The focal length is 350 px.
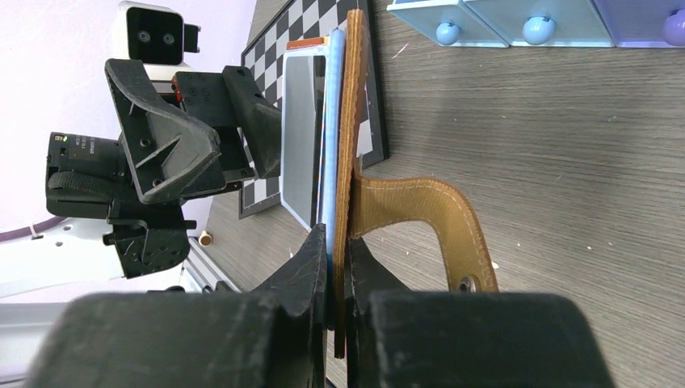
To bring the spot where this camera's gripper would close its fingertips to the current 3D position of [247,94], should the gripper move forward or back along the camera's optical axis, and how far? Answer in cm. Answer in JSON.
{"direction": "forward", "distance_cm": 12.3}

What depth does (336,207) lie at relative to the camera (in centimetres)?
10.8

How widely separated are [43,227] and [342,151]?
0.344 meters

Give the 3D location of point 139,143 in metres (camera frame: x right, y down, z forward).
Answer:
(-0.132, -0.033, 0.222)

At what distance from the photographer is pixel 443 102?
32.8 centimetres

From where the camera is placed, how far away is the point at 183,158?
0.206m

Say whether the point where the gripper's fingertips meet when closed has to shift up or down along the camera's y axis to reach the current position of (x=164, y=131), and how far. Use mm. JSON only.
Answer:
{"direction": "up", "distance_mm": 57}

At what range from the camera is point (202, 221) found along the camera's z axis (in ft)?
2.539

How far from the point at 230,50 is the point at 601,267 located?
75.7cm

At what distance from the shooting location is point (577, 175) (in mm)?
237

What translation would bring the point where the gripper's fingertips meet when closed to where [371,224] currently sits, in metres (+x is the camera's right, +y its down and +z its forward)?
(0.012, -0.007, -0.033)

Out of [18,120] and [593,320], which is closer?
[593,320]

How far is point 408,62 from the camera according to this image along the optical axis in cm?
36.7

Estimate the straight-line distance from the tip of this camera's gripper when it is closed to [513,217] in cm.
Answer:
17.7

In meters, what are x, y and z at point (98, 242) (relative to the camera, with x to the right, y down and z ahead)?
(-0.231, 0.045, 0.325)

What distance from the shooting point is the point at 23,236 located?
0.307 m

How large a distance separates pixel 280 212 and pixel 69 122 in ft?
1.405

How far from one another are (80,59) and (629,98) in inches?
30.09

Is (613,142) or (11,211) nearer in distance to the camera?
(613,142)

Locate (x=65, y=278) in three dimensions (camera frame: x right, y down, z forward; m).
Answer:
(-0.263, 0.079, 0.326)

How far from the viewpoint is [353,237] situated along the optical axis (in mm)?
118

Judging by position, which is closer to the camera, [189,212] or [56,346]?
[56,346]

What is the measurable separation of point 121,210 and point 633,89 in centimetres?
40.3

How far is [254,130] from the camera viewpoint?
263 millimetres

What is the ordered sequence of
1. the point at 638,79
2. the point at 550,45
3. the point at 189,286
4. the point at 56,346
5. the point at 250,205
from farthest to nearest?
the point at 189,286 > the point at 250,205 > the point at 550,45 > the point at 638,79 > the point at 56,346

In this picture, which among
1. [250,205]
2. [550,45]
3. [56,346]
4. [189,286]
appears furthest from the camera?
[189,286]

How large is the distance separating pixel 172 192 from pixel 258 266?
0.346 metres
